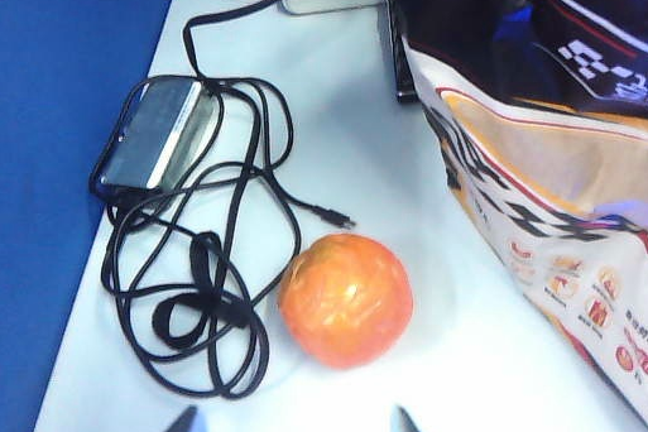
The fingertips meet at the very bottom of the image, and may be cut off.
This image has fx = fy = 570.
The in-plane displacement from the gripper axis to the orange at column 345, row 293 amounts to 4 mm to the right and 112 mm down.
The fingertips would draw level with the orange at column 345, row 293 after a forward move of 165 mm.
